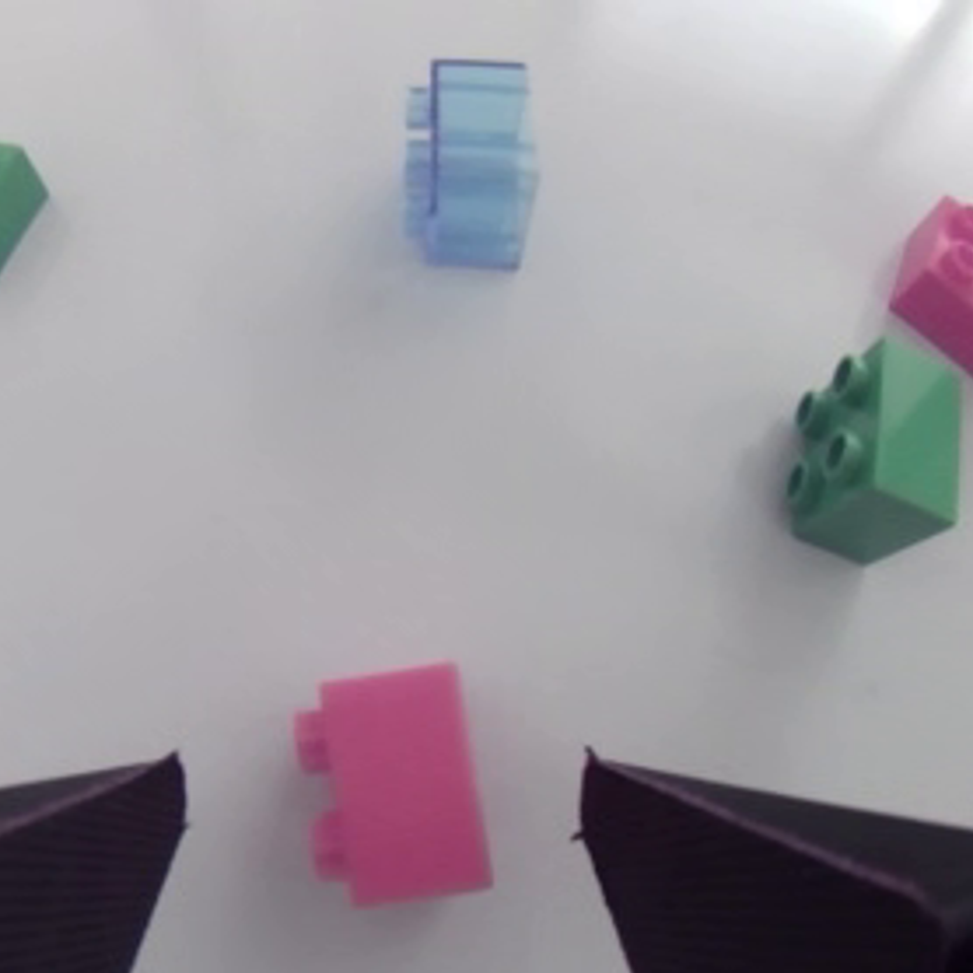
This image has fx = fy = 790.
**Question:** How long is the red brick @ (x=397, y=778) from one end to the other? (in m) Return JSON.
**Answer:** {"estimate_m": 0.031}

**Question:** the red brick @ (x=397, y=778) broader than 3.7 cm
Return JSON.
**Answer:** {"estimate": false}

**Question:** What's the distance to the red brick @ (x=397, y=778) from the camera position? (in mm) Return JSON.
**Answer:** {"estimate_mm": 103}

